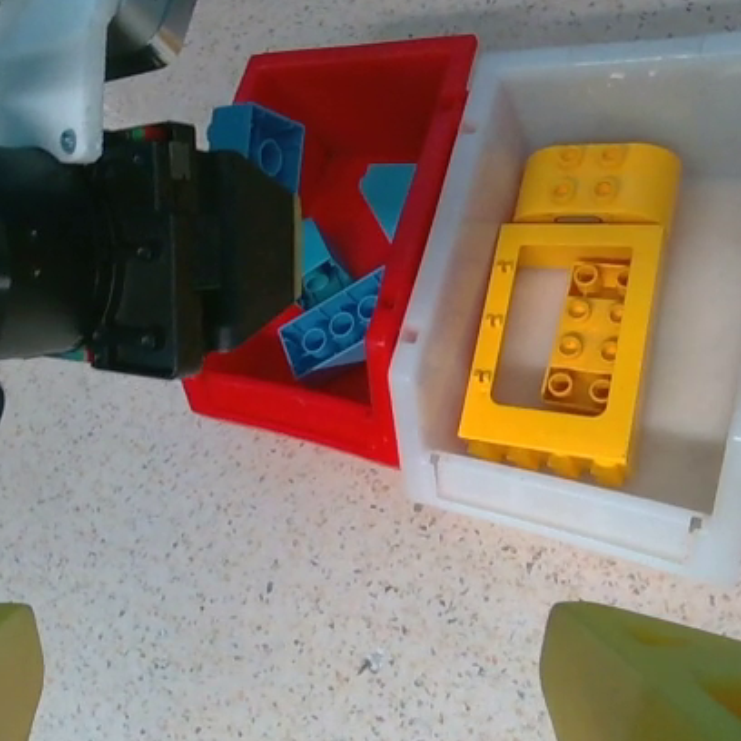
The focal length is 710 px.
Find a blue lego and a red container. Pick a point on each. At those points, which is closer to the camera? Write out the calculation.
Blue lego: at (246, 129), depth ≈ 24.7 cm
Red container: at (371, 104), depth ≈ 34.8 cm
Compare the depths: 24.7 < 34.8
Closer to the camera: blue lego
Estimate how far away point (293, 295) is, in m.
0.228
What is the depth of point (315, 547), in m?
0.346
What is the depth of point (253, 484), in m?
0.375
